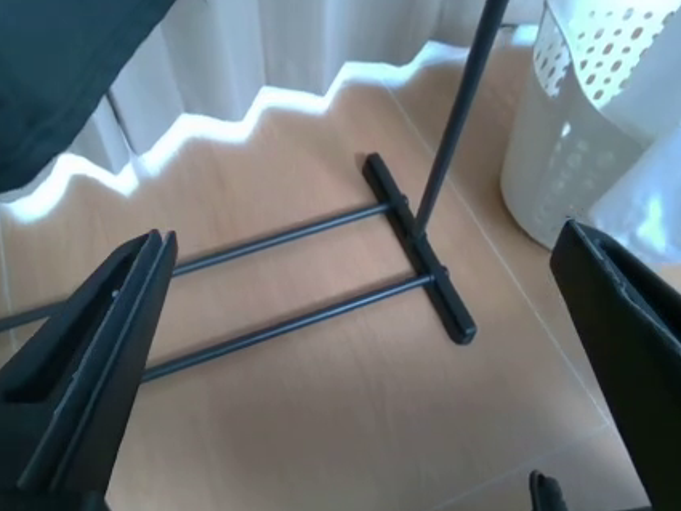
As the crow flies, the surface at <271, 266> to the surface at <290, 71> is 43.0 cm.
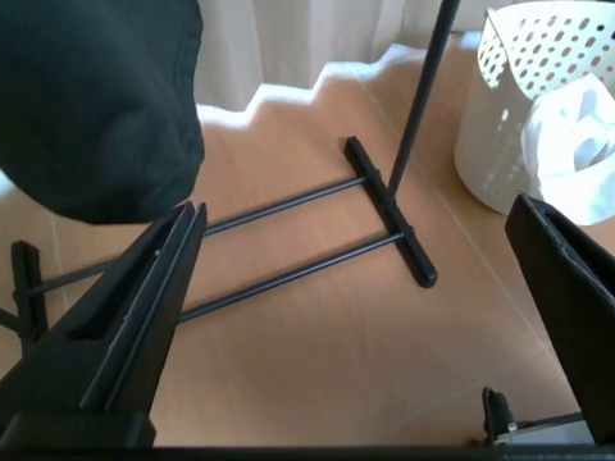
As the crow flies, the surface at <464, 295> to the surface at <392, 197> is 26.0 cm.
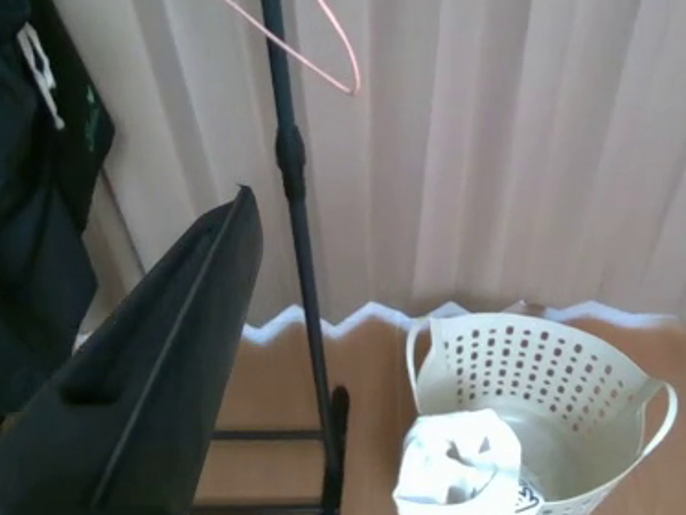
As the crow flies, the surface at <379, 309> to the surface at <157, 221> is 59.5 cm.
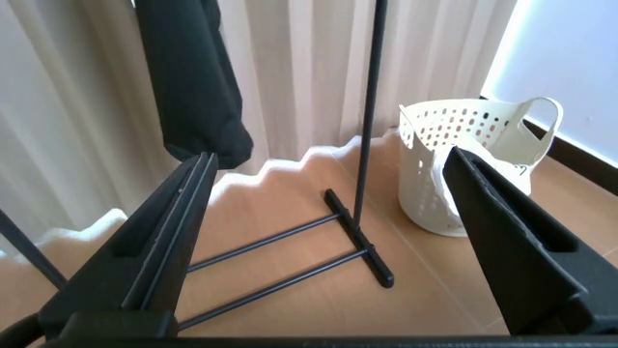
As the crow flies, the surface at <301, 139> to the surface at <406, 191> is 45.2 cm.
